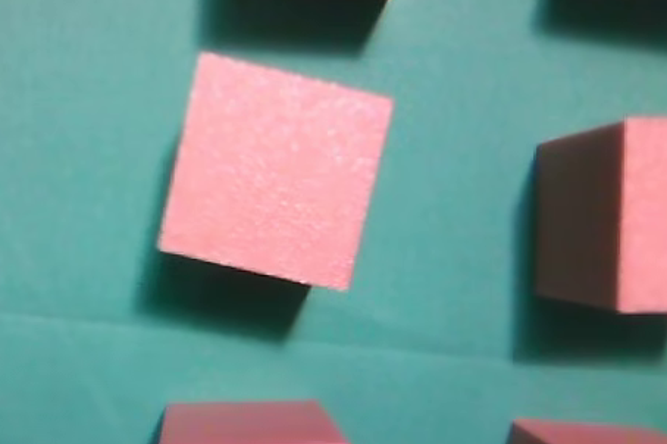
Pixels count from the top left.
<question>How wide is the tilted cube located at x=276, y=171 where the fingers would close on it?
1: 4 millimetres
2: 30 millimetres
3: 15 millimetres
4: 7 millimetres</question>
<answer>2</answer>
